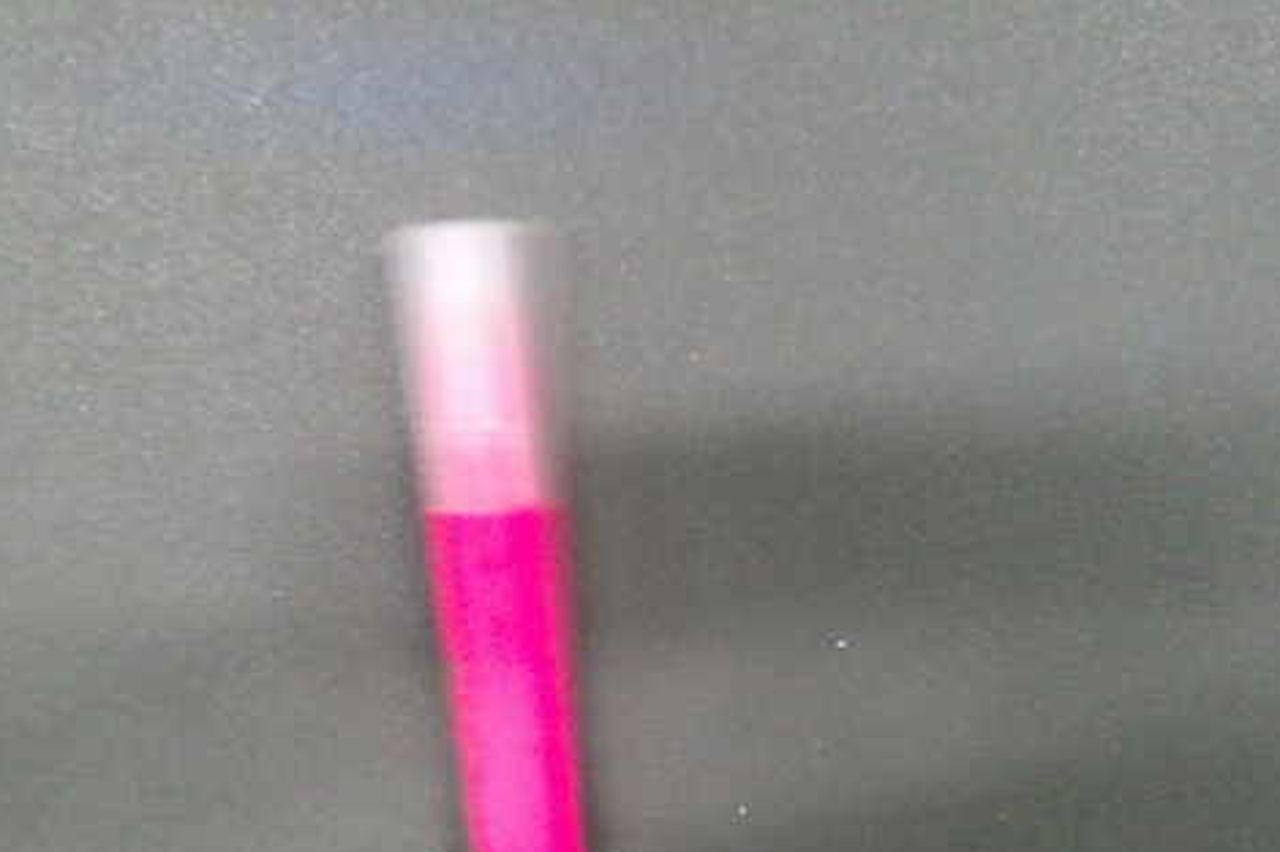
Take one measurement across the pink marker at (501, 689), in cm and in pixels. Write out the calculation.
Actual size: about 1.6 cm
Edges: (451, 696), (570, 681)
Size in pixels = sqrt((570 - 451)^2 + (696 - 681)^2) = 120 px
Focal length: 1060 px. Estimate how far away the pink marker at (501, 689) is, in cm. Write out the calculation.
Distance from the camera = focal length * actual size / size in pixels = 1060 * 1.6 / 120 = 14.1 cm
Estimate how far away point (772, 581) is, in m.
0.149
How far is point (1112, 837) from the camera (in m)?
0.159
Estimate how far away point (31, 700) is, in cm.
15.1
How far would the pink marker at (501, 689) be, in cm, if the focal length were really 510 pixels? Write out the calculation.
Distance from the camera = focal length * actual size / size in pixels = 510 * 1.6 / 120 = 6.8 cm
